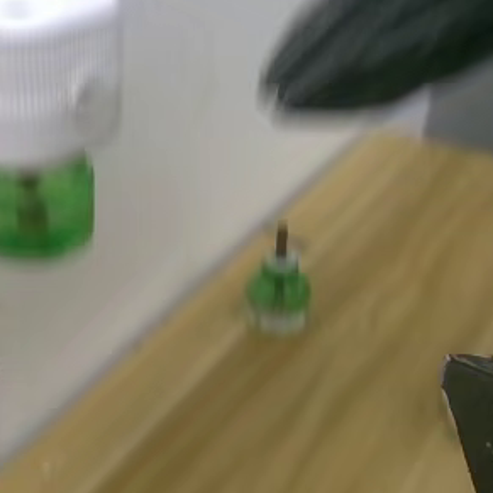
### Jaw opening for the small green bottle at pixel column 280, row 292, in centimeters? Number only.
3.7

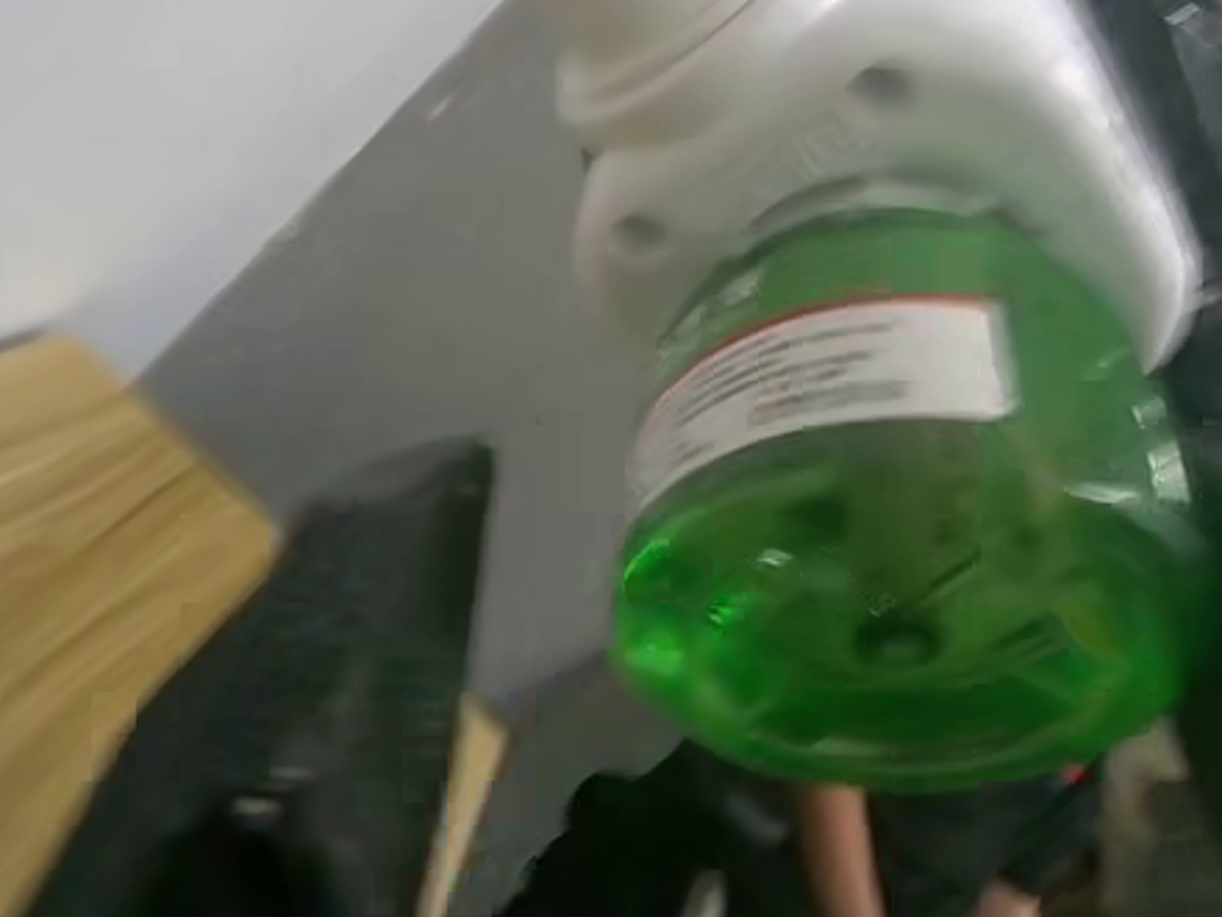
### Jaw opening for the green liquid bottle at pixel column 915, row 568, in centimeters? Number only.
4.1

